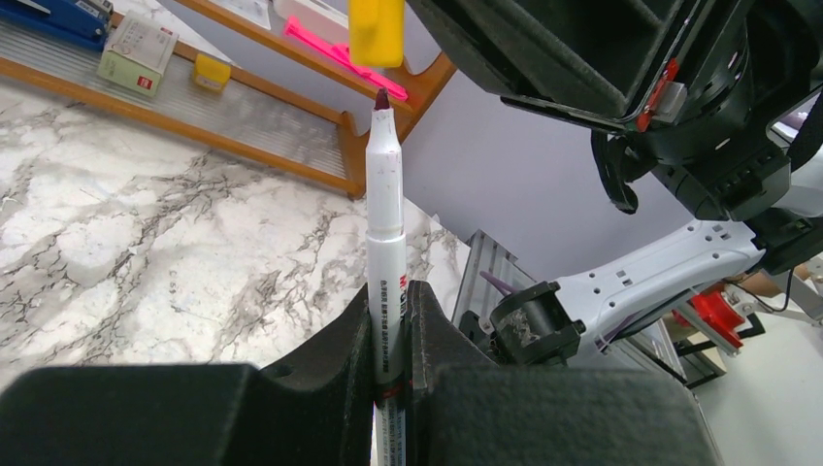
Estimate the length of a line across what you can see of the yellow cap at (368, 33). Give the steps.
Actual size ≈ 1.0 cm
Edge pixels: (349, 33), (403, 33)
Size in the image = 403 - 349 = 54 px
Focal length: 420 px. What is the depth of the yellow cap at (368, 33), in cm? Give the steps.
Distance = focal length × actual size / size in the image = 420 × 1.0 / 54 = 7.8 cm
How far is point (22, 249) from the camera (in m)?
0.306
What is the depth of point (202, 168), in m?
0.465
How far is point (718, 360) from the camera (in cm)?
234.9
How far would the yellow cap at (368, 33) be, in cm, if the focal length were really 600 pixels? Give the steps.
Distance = focal length × actual size / size in the image = 600 × 1.0 / 54 = 11.1 cm
